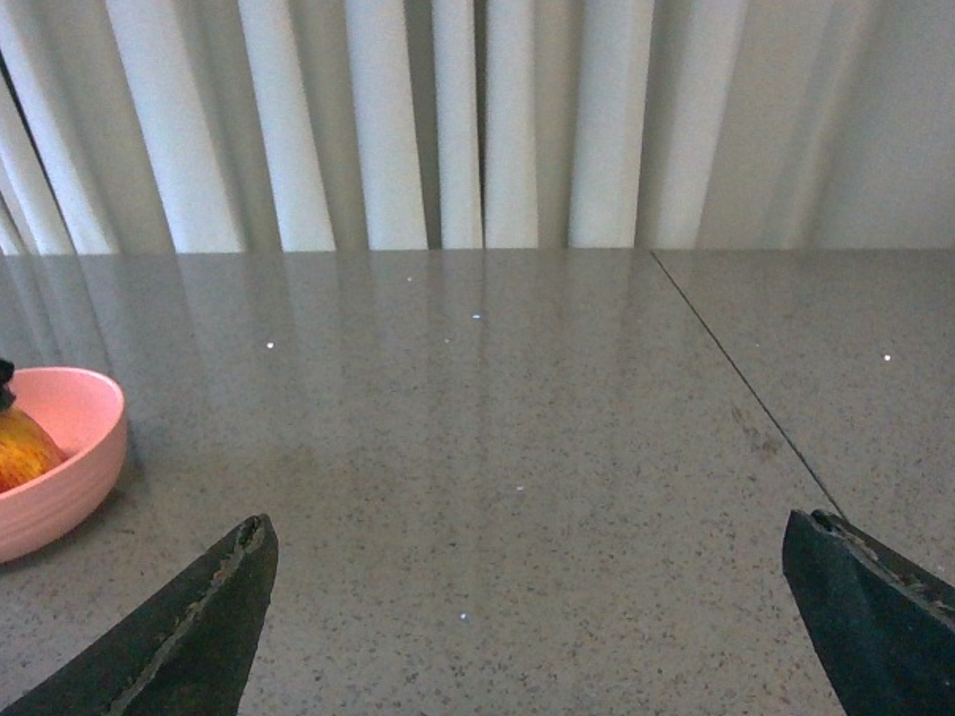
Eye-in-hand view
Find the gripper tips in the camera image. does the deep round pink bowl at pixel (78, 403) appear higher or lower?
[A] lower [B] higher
[B]
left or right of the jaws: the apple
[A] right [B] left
[B]
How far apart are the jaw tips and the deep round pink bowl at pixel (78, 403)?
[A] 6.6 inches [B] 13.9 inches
[B]
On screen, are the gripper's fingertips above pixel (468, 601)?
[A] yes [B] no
[A]
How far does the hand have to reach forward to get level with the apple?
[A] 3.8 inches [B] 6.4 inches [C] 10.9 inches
[B]
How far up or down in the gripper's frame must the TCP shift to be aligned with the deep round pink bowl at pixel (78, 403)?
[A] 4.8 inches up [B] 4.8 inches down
[B]
